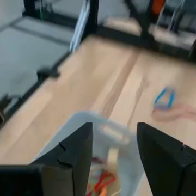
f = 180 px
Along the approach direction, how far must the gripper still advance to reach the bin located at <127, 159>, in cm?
About 15.4 cm.
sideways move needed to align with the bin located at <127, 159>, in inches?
1.6 in right, approximately.
